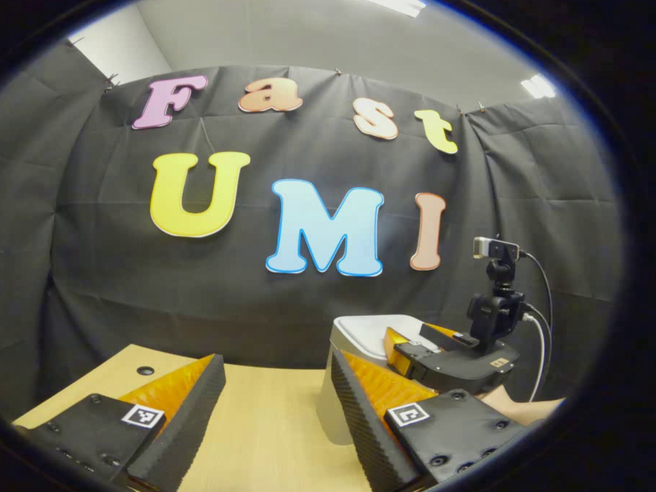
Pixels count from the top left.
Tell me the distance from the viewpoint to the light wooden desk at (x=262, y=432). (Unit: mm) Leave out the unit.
355
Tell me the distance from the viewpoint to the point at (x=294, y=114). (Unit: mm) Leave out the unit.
769
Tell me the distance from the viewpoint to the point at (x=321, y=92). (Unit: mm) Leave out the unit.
807
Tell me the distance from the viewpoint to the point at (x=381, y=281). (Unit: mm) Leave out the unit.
821
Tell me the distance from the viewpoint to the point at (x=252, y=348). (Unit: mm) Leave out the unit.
699
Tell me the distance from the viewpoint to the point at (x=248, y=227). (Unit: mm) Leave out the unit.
711
